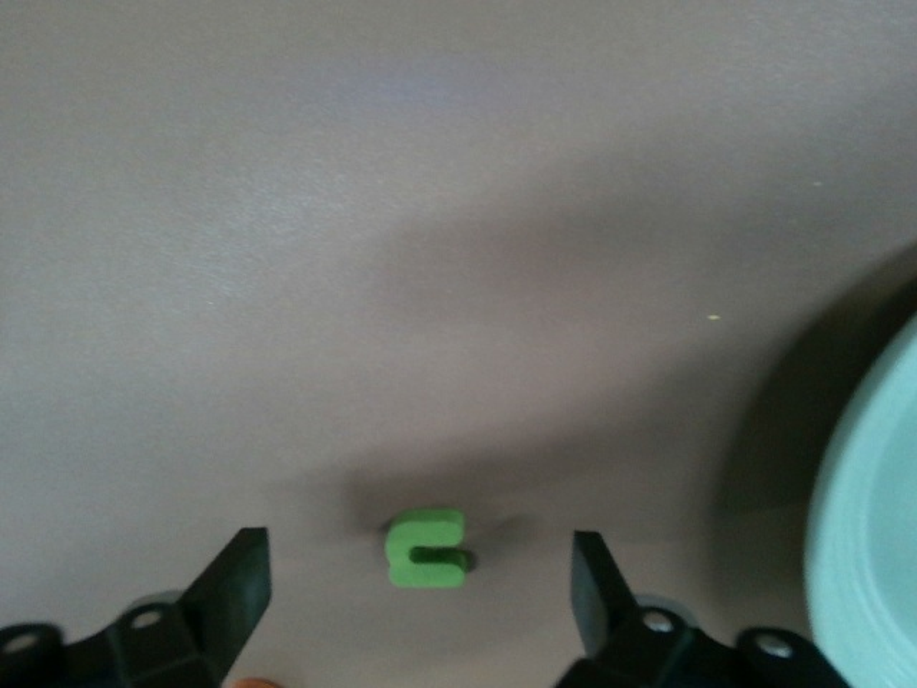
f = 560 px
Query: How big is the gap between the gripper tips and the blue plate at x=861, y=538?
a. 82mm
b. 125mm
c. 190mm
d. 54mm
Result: b
